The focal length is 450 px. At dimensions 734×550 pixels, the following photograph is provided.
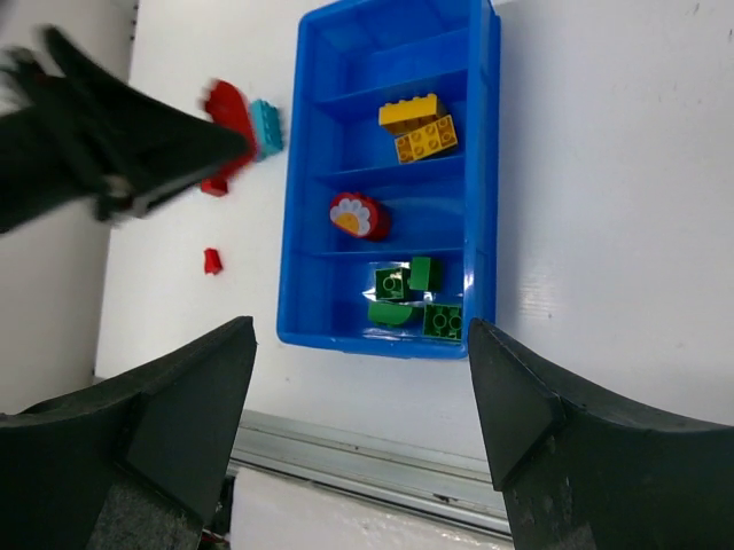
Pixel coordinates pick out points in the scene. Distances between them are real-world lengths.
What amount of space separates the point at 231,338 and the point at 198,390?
0.079ft

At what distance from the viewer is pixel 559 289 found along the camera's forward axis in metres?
0.40

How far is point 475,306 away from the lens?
1.161 ft

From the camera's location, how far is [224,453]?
0.405ft

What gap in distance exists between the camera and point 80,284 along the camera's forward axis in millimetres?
760

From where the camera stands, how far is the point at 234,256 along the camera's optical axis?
1.970 ft

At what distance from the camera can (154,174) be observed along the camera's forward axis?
265 mm

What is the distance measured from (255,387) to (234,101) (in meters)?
0.36

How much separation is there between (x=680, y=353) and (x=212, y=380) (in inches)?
14.50

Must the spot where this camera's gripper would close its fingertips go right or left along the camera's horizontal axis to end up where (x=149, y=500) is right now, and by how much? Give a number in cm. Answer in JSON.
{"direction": "left", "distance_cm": 3.7}

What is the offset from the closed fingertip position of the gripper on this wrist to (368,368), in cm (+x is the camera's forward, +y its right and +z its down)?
(33.5, -0.3, 8.5)

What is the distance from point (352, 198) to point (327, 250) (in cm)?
6.6

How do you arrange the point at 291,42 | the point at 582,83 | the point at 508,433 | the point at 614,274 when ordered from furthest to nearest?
the point at 291,42, the point at 582,83, the point at 614,274, the point at 508,433

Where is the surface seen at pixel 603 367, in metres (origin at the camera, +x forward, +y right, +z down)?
(0.375, 0.190, 0.080)

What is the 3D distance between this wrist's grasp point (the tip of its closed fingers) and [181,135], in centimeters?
20.4

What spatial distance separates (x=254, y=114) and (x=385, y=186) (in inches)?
8.36

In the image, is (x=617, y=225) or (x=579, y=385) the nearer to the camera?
(x=579, y=385)

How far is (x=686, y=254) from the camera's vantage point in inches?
13.98

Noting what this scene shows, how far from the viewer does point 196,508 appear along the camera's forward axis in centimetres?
10.5

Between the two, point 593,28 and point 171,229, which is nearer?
point 593,28

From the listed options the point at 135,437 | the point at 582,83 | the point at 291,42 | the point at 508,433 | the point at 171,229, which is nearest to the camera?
the point at 135,437

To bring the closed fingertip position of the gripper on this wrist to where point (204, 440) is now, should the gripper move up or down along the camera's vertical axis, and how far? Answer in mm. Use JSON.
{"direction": "down", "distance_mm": 22}

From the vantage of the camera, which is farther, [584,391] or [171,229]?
[171,229]

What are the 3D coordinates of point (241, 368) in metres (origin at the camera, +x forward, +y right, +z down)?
(0.138, -0.042, 0.030)

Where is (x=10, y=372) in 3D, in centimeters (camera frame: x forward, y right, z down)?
(67.6, -55.6, 15.4)

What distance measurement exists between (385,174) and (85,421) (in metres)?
0.41

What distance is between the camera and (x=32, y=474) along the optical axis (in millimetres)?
56
